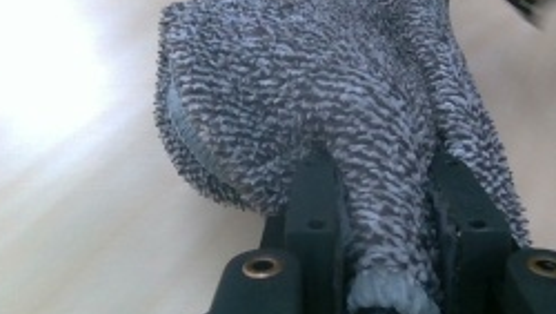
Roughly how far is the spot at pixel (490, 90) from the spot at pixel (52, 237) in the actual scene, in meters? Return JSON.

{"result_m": 0.204}

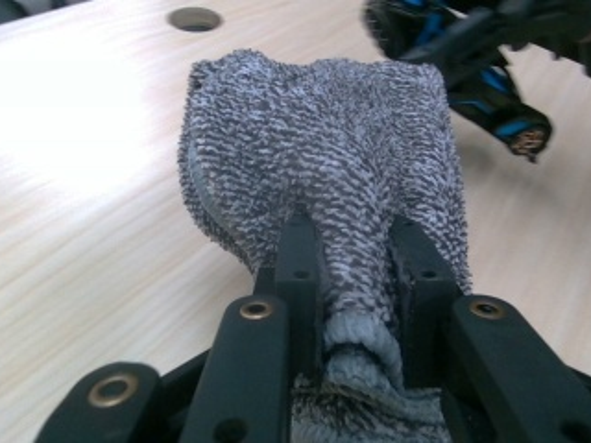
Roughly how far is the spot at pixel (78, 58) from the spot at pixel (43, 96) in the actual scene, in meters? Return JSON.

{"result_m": 0.053}

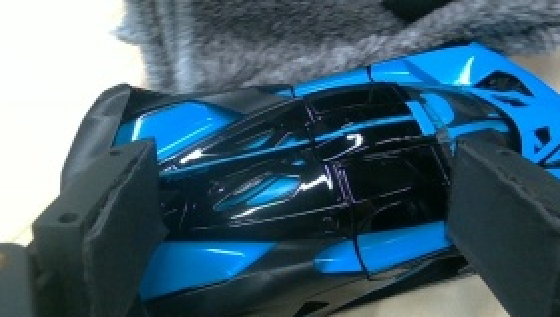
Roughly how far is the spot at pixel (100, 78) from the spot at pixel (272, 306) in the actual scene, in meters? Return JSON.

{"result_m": 0.118}

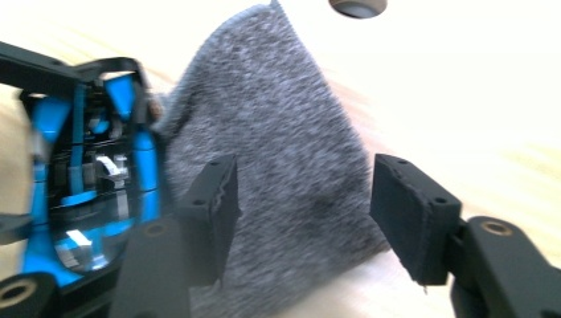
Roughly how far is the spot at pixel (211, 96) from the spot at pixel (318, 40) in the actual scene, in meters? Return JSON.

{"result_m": 0.110}

